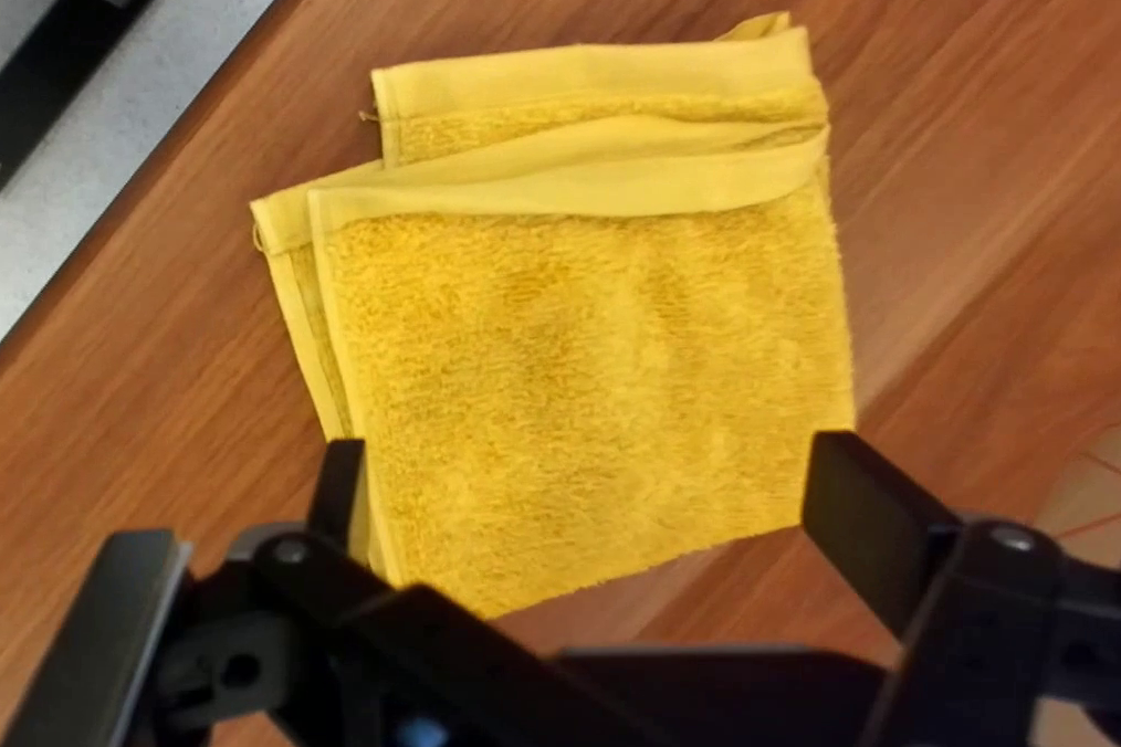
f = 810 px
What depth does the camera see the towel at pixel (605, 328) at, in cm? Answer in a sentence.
Its depth is about 27.2 cm.
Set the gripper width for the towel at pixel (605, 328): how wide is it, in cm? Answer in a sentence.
I'd put it at 18.4 cm.
